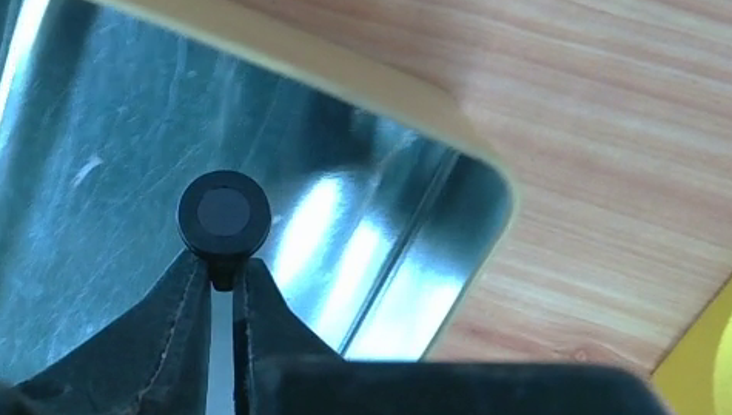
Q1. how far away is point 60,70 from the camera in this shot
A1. 155 mm.

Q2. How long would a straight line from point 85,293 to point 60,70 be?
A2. 65 mm.

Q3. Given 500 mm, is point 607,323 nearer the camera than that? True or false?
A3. True.

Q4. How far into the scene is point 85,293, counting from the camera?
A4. 182 mm.

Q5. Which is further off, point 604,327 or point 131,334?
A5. Point 604,327.

